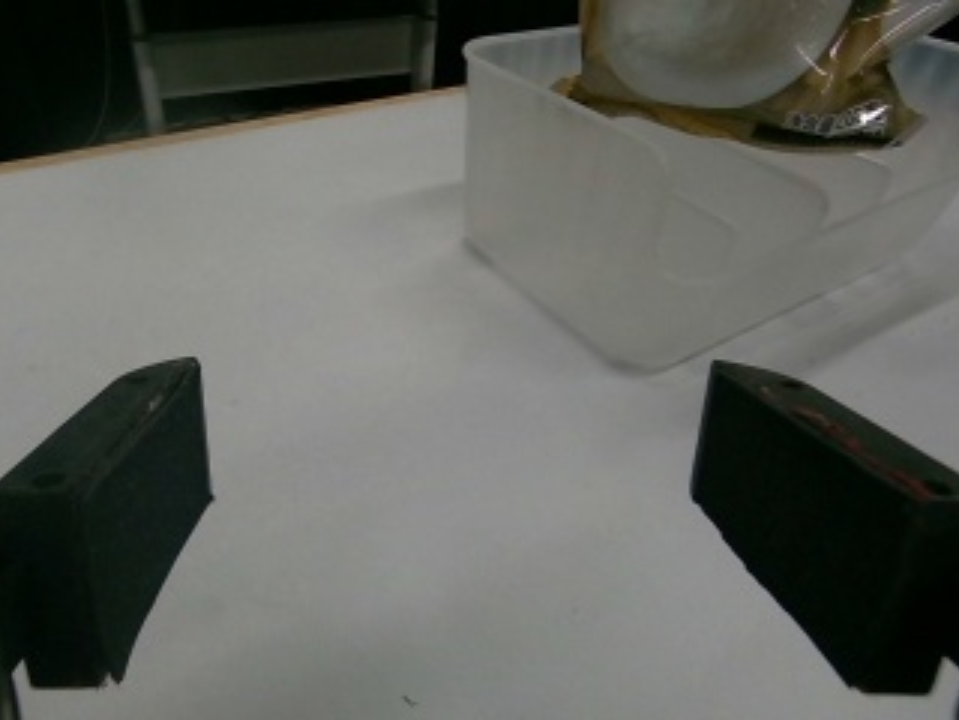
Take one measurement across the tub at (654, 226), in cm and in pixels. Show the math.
Physical size: about 22.9 cm
Edge pixels: (467, 194), (943, 210)
Size in the image = sqrt((943 - 467)^2 + (210 - 194)^2) = 476 px
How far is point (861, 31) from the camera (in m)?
0.21
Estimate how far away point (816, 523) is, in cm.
7.5
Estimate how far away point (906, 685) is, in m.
0.07
